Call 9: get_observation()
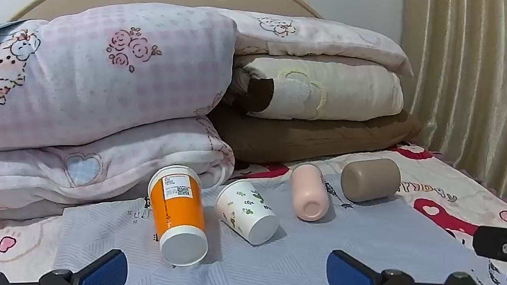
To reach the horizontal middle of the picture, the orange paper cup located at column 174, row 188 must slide right.
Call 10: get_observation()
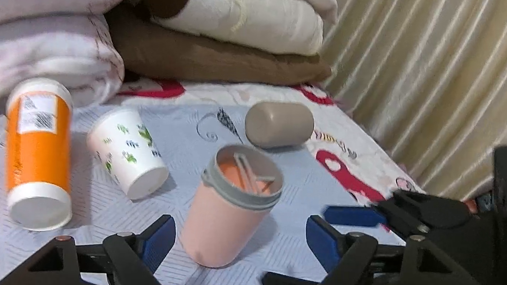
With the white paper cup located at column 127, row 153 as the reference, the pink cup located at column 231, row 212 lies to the right in the picture.
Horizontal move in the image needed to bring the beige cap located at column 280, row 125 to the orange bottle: left.
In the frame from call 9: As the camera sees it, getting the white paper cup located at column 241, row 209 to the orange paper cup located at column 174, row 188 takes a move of 0.094 meters left, 0.030 meters up and 0.006 meters back.
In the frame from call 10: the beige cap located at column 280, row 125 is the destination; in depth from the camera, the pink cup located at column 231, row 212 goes farther
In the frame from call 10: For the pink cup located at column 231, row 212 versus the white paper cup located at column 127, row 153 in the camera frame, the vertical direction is down.
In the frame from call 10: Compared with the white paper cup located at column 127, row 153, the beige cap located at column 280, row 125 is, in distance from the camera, farther.
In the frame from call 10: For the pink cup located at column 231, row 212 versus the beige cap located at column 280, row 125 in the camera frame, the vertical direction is down.
